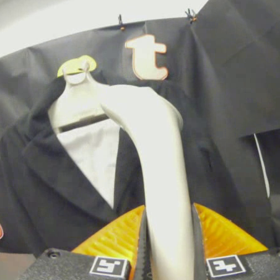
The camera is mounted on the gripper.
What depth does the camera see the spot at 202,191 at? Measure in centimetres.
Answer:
33.3cm
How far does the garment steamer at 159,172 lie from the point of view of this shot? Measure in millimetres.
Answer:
132mm
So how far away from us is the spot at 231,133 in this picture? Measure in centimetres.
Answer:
86.9cm
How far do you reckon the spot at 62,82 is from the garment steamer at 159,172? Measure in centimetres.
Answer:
33.1cm
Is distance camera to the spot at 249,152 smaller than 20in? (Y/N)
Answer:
N
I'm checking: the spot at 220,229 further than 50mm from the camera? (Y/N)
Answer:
Y
